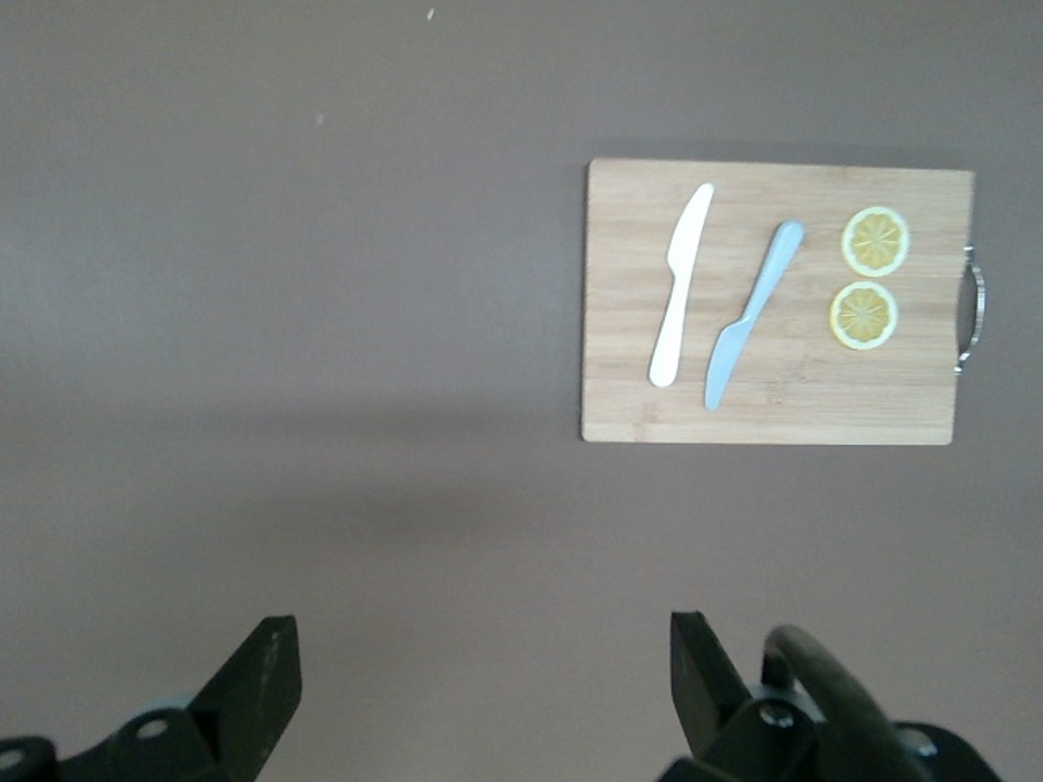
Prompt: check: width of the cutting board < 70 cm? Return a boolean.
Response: True

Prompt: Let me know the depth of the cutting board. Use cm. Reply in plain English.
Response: Roughly 55.0 cm from the viewpoint.

